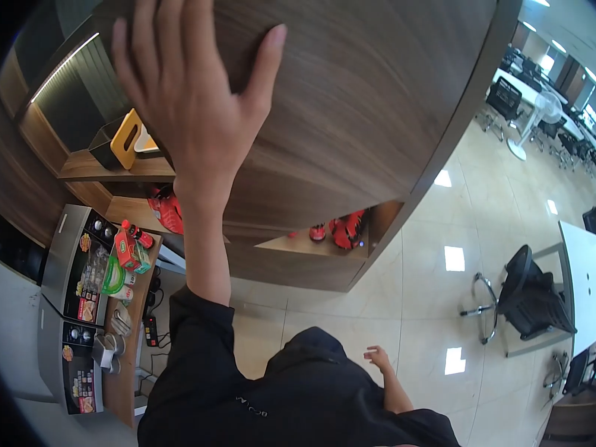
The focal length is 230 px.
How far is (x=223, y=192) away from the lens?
0.568 feet

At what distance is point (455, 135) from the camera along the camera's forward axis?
0.274m

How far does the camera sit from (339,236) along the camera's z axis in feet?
2.672

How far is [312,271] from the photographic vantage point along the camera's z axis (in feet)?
3.594

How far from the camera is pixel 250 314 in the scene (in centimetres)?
152.9

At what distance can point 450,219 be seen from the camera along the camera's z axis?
5.603 ft

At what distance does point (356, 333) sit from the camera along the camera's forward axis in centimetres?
140.0

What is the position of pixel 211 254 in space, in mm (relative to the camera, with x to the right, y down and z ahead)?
(-92, 33, 227)

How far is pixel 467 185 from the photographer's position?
189.6 centimetres

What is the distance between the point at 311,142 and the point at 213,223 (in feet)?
0.420

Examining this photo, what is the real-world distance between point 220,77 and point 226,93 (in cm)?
1.2

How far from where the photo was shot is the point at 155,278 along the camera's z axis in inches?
59.79

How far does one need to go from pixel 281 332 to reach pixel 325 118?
4.922ft

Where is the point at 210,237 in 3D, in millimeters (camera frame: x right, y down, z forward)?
(-84, 13, 208)

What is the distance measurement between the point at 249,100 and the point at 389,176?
277 millimetres

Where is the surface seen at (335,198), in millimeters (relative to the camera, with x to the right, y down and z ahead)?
(56, -38, 344)
